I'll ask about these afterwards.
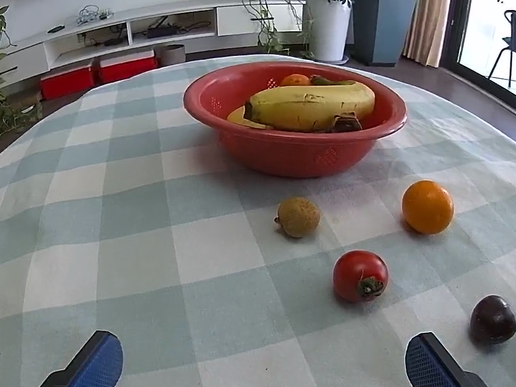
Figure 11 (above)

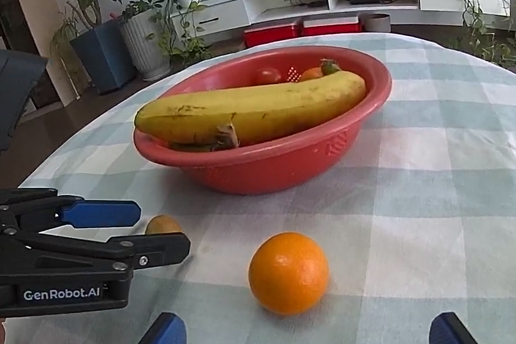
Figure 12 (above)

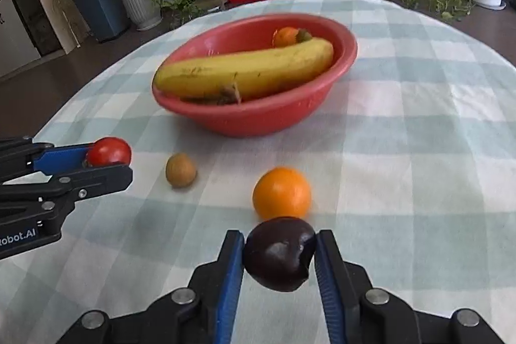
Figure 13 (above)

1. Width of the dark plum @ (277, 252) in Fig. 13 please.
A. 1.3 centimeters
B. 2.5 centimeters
B
